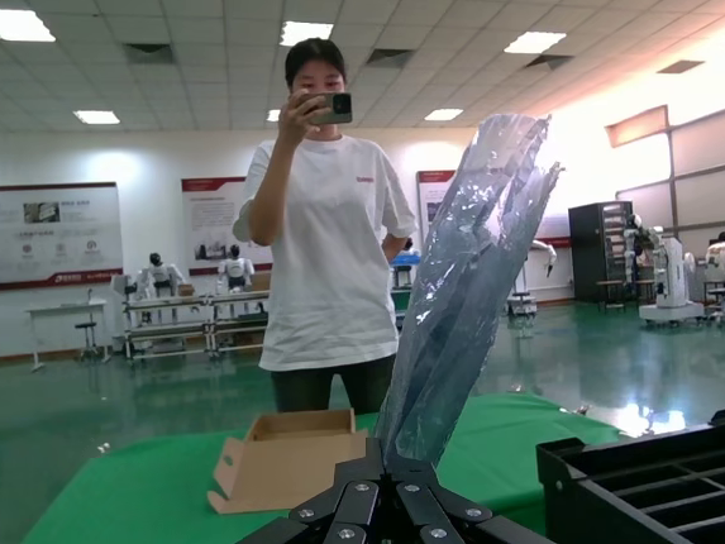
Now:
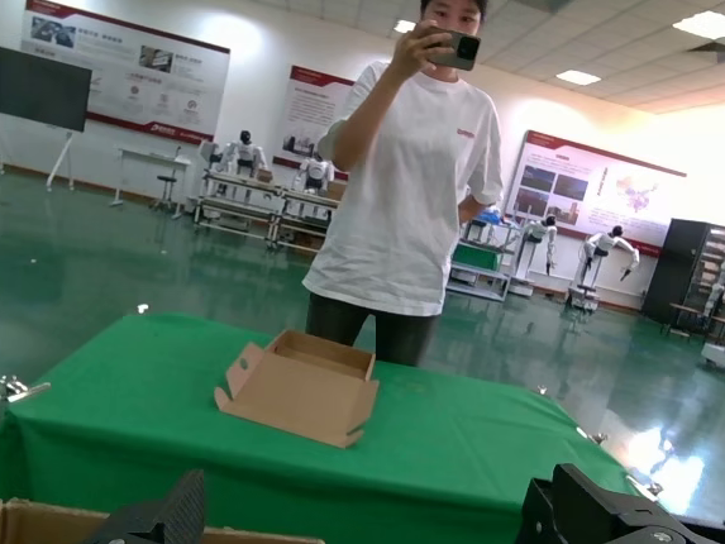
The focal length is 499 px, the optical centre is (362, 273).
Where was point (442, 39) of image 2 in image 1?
[317, 102]
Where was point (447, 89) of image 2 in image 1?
[334, 146]
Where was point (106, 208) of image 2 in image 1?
[27, 375]
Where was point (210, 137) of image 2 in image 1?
[119, 270]
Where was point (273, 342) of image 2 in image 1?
[250, 431]
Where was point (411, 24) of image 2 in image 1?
[282, 111]
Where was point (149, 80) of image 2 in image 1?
[40, 234]
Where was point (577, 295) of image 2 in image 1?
[515, 303]
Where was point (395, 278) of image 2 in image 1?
[346, 330]
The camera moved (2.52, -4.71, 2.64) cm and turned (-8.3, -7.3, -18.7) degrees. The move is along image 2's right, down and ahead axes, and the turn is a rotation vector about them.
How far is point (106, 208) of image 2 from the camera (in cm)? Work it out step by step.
Match in image 1: (27, 375)
Lens distortion: small
Without the rotation = (27, 375) rotated by (8.3, 7.3, 18.7) degrees = (110, 204)
Disparity in x = 110 - 106 = 4 px, too small to triangulate
Depth by eye ~ 718.7 cm
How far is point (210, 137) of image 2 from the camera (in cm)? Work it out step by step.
Match in image 1: (119, 270)
Lens distortion: small
Without the rotation = (119, 270) rotated by (8.3, 7.3, 18.7) degrees = (213, 134)
Disparity in x = 213 - 210 = 3 px, too small to triangulate
Depth by eye ~ 826.9 cm
